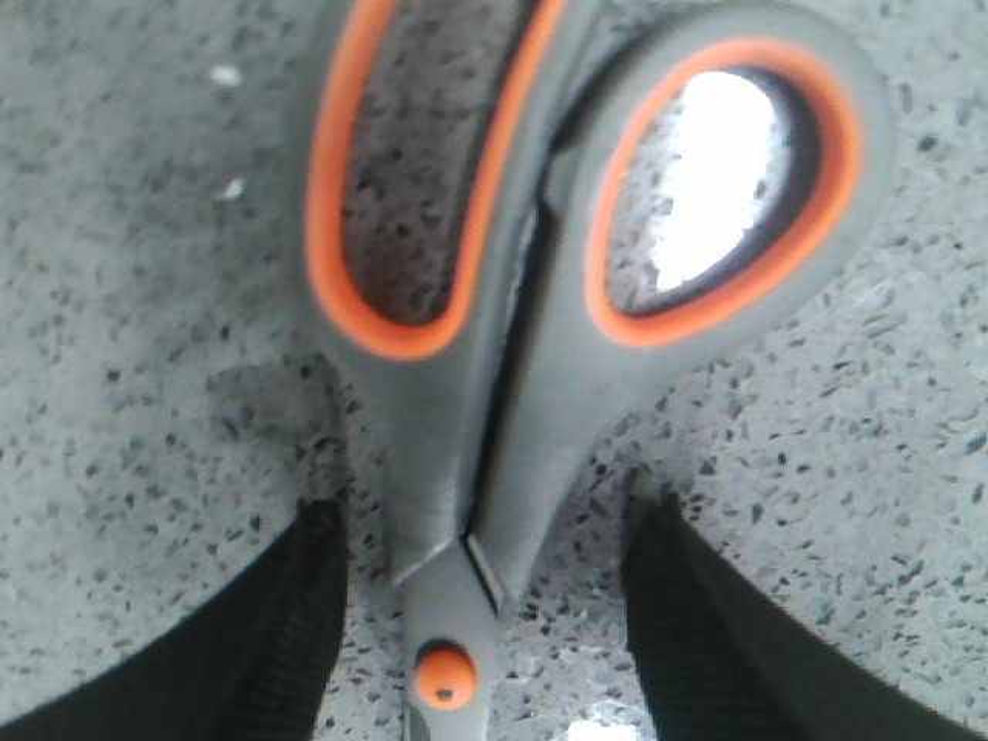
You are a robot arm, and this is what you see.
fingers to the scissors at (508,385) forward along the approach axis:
1 centimeter
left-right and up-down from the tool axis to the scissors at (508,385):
right: 0.3 cm and up: 2.5 cm
